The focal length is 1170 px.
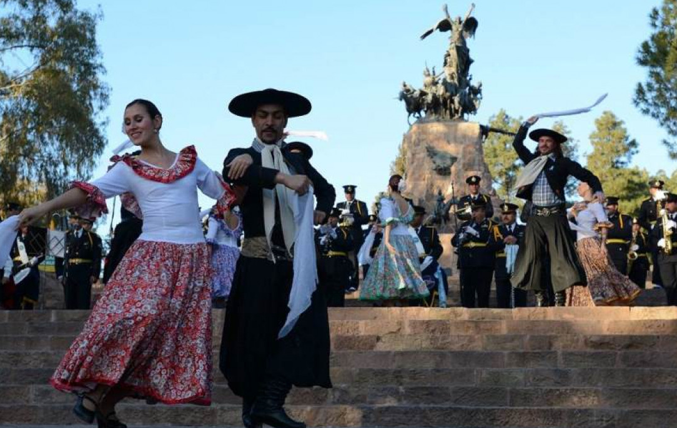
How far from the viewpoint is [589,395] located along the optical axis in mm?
9199

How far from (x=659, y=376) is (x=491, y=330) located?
205cm

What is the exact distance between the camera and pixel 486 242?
18.6 metres

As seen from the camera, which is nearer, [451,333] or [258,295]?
[258,295]

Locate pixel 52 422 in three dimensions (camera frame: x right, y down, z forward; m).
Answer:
(-2.20, 1.60, 9.02)

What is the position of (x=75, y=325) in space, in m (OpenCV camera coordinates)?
(-2.70, 1.15, 12.07)

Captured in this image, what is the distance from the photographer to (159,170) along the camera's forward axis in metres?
6.69

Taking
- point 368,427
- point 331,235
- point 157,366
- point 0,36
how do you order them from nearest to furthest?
1. point 157,366
2. point 368,427
3. point 331,235
4. point 0,36

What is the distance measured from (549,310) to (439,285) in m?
6.59

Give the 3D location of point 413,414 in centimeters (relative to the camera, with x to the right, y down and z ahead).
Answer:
(57, 152, 887)

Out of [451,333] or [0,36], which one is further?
[0,36]

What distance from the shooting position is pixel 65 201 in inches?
252

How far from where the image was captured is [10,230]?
6.16m

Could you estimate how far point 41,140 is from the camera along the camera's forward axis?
36.5 meters

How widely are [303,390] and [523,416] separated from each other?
1.79 metres

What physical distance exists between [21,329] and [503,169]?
61.7 metres

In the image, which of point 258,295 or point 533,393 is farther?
point 533,393

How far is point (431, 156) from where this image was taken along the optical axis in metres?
40.6

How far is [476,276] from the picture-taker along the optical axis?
18.6 m

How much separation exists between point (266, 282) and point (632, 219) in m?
16.5

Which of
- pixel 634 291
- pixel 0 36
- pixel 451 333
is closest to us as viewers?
pixel 451 333

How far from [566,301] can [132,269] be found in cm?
831

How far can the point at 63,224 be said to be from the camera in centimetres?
3023
